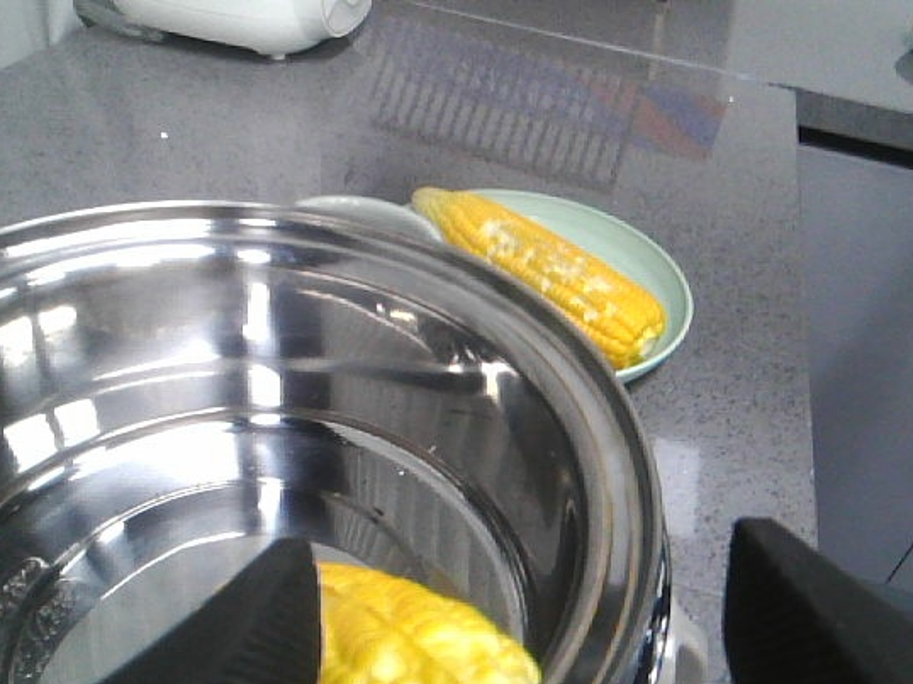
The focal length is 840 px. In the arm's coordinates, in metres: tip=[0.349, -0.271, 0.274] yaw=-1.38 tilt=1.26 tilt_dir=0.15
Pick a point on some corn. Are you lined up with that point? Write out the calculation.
Corn: at (623, 318)
Spot straight below the gripper: (498, 662)
Error right in the image ~ 0.082 m
Error up in the image ~ 0.287 m
Image right, in the arm's axes = (cos(yaw), sin(yaw)) = (cos(-1.38), sin(-1.38)) = (0.190, -0.982)
Image up, in the arm's axes = (-sin(yaw), cos(yaw)) = (0.982, 0.190)
Move = error right * image right + error up * image up = 0.082 * (0.190, -0.982) + 0.287 * (0.982, 0.190) = (0.297, -0.026) m
Target = tip + move = (0.349, -0.271) + (0.297, -0.026) = (0.646, -0.297) m
Length of the move = sqrt(0.297**2 + (-0.026)**2) = 0.298 m
Lined up (within 0.02 m)? 0.298 >= 0.02, so no
